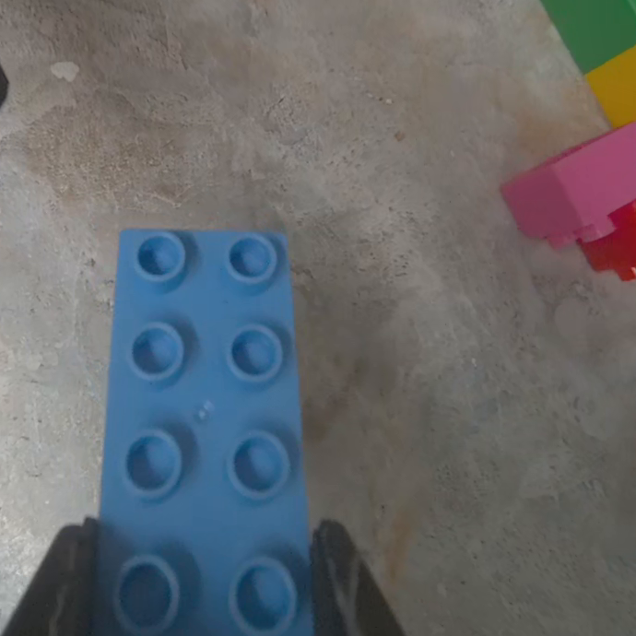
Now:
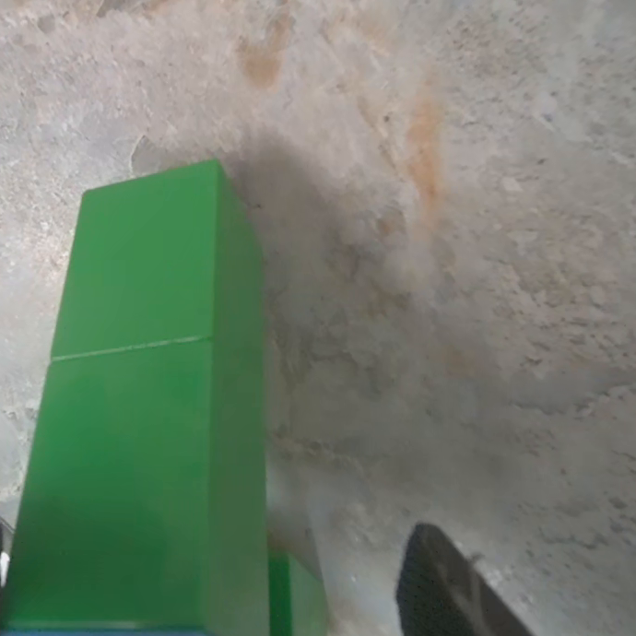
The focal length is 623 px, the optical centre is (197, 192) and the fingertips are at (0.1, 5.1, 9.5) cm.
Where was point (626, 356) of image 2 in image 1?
out of view
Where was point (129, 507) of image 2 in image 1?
out of view
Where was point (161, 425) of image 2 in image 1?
out of view
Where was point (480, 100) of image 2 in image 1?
[441, 524]
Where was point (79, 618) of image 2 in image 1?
out of view
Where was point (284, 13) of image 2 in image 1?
[343, 398]
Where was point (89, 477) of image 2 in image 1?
out of view
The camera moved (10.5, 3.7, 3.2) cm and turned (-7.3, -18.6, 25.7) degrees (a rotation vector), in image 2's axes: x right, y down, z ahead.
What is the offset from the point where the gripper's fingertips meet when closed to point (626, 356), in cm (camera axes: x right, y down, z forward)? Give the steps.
In image 1: out of view, so can't triangulate
Depth by eye ≈ 12.6 cm
Right of the camera ≈ 8.7 cm
Down from the camera ≈ 3.1 cm
From the fingertips = (right, down, depth) − fingertips = (8.7, 3.1, 12.6) − (0.1, 5.1, 9.5) = (8.6, -2.0, 3.1) cm
If I closed now, would that point be between the fingertips? no
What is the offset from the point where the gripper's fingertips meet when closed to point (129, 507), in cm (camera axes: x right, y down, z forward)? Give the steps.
In image 1: out of view, so can't triangulate
Depth by eye ≈ 9.3 cm
Right of the camera ≈ -1.0 cm
Down from the camera ≈ 4.4 cm
From the fingertips = (right, down, depth) − fingertips = (-1.0, 4.4, 9.3) − (0.1, 5.1, 9.5) = (-1.1, -0.7, -0.2) cm
If I closed now, would that point be between the fingertips? yes
